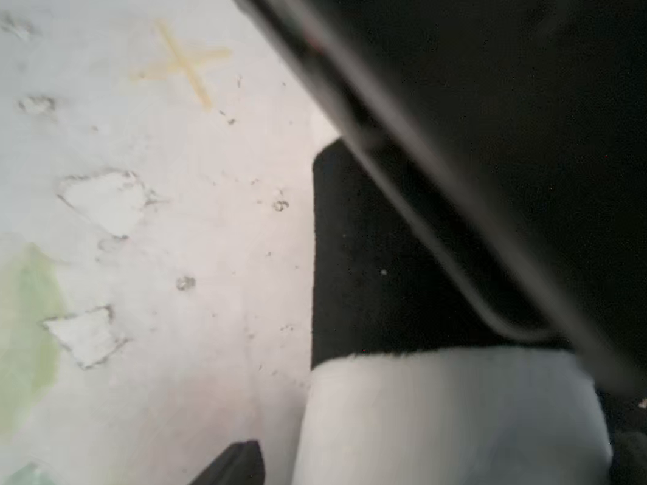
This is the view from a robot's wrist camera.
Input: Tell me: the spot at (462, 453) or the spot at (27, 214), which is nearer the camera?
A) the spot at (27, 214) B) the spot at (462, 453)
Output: B
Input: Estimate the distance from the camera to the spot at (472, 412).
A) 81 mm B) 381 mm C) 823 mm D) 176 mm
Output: A
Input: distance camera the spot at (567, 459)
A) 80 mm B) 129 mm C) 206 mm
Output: A
